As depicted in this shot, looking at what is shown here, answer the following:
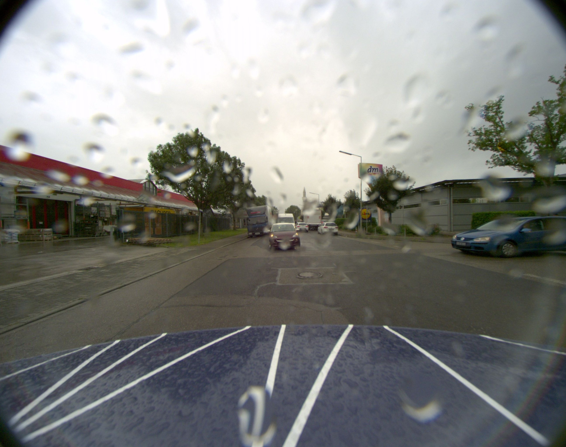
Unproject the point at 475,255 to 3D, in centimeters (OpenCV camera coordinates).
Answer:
(784, 120, 816)

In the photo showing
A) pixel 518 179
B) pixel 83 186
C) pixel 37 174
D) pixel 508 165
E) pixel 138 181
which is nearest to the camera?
pixel 508 165

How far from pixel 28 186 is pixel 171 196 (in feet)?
98.6

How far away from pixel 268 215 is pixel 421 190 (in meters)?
18.1

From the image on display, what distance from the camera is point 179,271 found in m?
7.30

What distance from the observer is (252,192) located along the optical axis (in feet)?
113

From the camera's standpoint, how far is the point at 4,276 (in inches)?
249

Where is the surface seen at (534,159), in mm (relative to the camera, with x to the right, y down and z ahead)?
(13962, -3675, 11100)

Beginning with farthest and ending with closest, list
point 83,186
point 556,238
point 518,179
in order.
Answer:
point 83,186
point 518,179
point 556,238

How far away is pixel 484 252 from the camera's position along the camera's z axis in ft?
23.9

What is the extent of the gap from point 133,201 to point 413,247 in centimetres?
3339

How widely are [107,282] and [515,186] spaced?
31.4 metres

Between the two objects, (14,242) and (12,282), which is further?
(14,242)

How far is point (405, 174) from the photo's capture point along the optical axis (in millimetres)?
18663

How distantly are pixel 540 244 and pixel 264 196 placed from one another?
2454 inches

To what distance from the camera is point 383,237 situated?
16.7 metres

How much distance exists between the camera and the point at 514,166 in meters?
12.4

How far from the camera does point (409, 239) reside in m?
14.5

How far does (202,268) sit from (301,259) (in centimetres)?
394

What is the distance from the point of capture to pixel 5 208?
729 inches

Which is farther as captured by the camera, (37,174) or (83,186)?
(83,186)

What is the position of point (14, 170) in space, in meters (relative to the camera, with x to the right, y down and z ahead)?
(-26.50, -5.40, 19.55)

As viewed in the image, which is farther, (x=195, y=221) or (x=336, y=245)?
(x=195, y=221)
